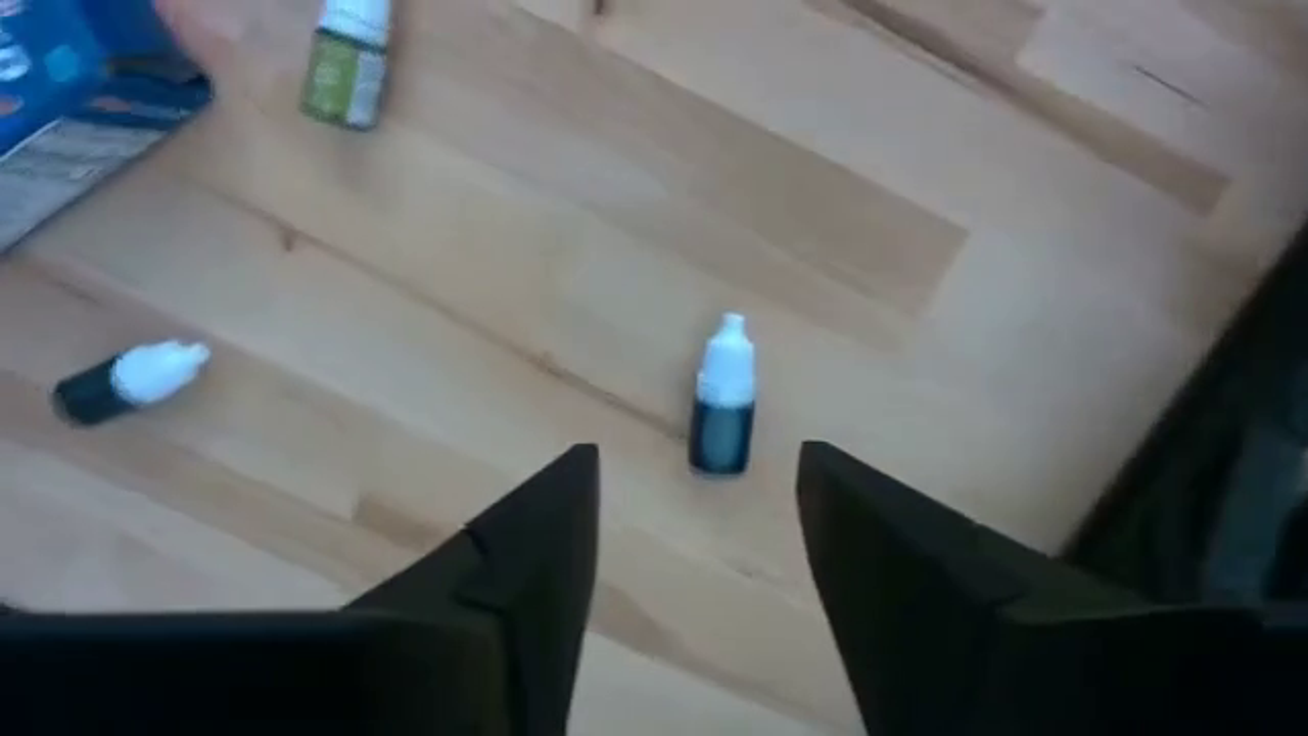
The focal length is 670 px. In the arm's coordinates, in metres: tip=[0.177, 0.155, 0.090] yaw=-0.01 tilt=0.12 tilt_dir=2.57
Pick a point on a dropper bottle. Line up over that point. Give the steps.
Dropper bottle: pixel (724, 387)
Going straight down, the gripper lands at: (720, 338)
Offset right in the picture ≈ 0.001 m
Offset up in the picture ≈ -0.013 m
Picture right, in the arm's axes = (cos(yaw), sin(yaw)) = (cos(-0.01), sin(-0.01)) = (1.000, -0.010)
Picture up, in the arm's axes = (-sin(yaw), cos(yaw)) = (0.010, 1.000)
Move = offset right × picture right + offset up × picture up = 0.001 × (1.000, -0.010) + (-0.013) × (0.010, 1.000) = (0.001, -0.013) m
Target = tip + move = (0.177, 0.155) + (0.001, -0.013) = (0.178, 0.142) m
Distance to move = √(0.001² + (-0.013)²) = 0.013 m
Already lined up (within 0.02 m)? 0.013 < 0.02, so yes
